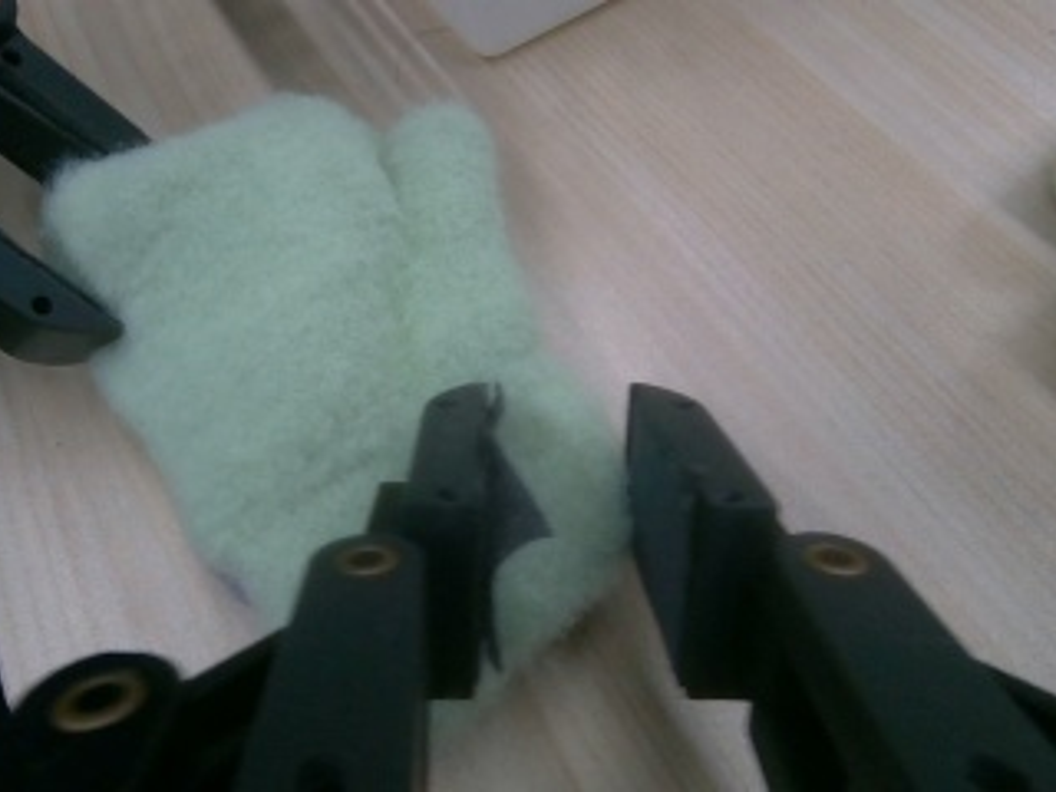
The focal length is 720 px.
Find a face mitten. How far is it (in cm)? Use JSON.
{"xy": [285, 239], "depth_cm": 9.9}
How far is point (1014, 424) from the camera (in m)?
0.117
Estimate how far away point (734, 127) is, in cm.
14.9
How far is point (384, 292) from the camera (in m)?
0.100
